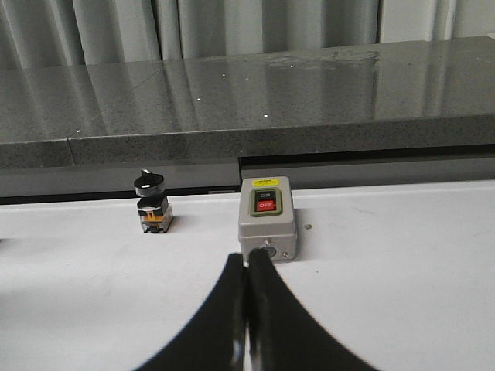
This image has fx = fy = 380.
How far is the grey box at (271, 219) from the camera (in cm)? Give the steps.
Actual size ≈ 5.7 cm
Endpoints: (238, 219), (295, 219)
Apparent size = 295 − 238 = 57 px
Distance from the camera = focal length × actual size / apparent size = 380 × 5.7 / 57 = 38.0 cm
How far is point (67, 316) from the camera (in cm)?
35.3
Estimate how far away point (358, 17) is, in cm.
100.2
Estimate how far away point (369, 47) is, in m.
0.965
